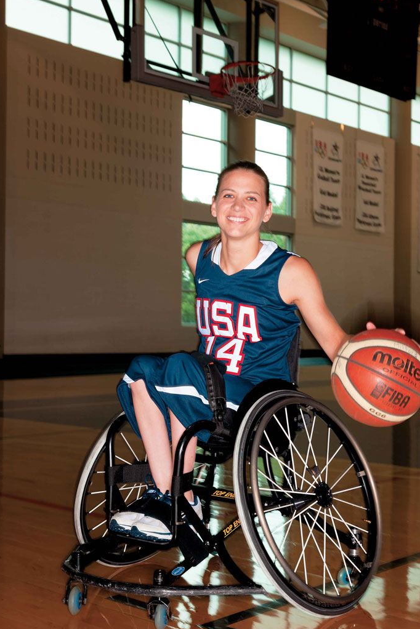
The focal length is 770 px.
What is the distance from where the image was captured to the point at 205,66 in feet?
25.1

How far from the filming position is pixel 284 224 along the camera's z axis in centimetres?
1453

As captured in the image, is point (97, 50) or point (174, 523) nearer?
point (174, 523)

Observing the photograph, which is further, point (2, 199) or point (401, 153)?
point (401, 153)

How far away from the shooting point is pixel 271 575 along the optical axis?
1.60m

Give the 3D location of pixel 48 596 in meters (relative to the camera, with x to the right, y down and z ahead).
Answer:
(-0.40, 0.69, 1.89)

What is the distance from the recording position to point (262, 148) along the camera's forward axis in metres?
14.3

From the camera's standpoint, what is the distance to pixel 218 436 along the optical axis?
1.81 metres

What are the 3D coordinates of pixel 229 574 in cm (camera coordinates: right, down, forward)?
(5, 71, 209)

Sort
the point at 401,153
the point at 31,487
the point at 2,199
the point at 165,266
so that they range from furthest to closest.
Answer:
the point at 401,153, the point at 165,266, the point at 2,199, the point at 31,487

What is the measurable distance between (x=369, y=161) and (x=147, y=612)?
15.4m

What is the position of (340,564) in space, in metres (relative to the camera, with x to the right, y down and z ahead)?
(0.38, 0.72, 2.19)

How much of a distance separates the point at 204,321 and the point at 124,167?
10.3m

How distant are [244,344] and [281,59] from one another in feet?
44.3

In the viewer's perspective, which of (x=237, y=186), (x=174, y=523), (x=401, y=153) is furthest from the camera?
(x=401, y=153)

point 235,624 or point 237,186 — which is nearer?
point 235,624

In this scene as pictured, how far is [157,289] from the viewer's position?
12.6 m

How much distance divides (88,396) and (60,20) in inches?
251

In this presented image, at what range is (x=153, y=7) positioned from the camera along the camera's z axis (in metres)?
11.8

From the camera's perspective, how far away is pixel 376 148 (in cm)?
1640

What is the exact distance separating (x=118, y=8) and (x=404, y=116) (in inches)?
303

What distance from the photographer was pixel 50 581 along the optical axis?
201 cm

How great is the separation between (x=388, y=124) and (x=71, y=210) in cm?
866
